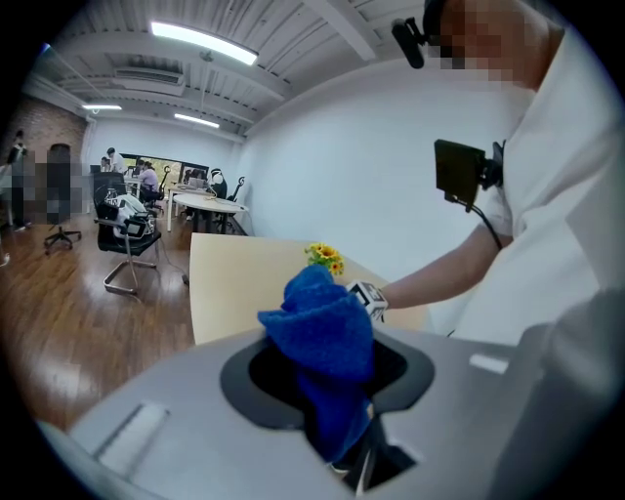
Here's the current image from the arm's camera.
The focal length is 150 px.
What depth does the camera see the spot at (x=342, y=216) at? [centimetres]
The camera is 119.6 centimetres from the spot at (x=342, y=216).
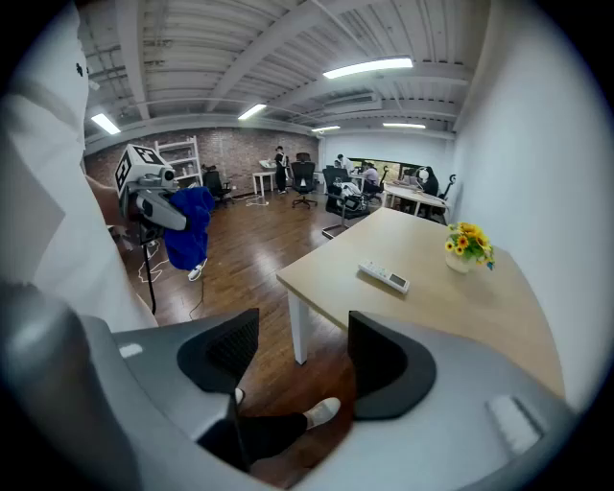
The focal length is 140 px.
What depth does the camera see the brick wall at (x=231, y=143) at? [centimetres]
The camera is 352.4 centimetres from the brick wall at (x=231, y=143).
